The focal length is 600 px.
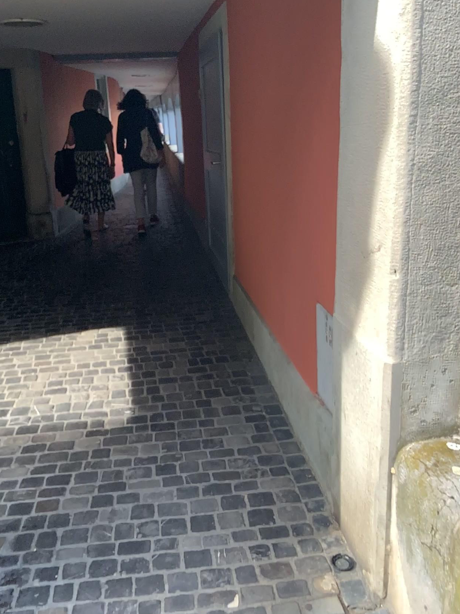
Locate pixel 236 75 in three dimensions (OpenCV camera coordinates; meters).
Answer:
(0.04, -1.43, 3.66)

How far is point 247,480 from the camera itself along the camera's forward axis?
2.44 m

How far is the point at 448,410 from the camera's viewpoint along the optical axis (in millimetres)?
1655

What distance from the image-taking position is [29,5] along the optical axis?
13.1 ft

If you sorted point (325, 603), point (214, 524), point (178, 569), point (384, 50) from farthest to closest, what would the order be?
point (214, 524) > point (178, 569) > point (325, 603) > point (384, 50)

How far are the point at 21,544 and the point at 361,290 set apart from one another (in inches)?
57.9

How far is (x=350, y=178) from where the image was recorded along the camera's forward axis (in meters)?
1.74

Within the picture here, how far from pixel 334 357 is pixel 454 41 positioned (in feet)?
3.72

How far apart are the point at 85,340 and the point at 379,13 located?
295cm

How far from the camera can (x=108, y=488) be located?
2404 mm

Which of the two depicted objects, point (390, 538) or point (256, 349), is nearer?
point (390, 538)

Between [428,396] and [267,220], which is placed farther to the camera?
[267,220]

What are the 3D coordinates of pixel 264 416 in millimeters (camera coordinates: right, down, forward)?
(169, 533, 2949)

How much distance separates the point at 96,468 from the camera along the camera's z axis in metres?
2.53

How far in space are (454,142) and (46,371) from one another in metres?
2.72

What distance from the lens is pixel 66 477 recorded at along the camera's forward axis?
2479 millimetres

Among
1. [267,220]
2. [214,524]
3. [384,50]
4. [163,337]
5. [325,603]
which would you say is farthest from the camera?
[163,337]

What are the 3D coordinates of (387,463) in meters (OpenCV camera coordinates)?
(0.44, 0.44, 1.68)

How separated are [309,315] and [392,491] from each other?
866 millimetres

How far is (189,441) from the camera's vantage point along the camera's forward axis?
2.73 meters

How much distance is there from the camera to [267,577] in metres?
1.96

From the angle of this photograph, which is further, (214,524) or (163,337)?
(163,337)

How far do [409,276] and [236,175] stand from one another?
2.55 meters
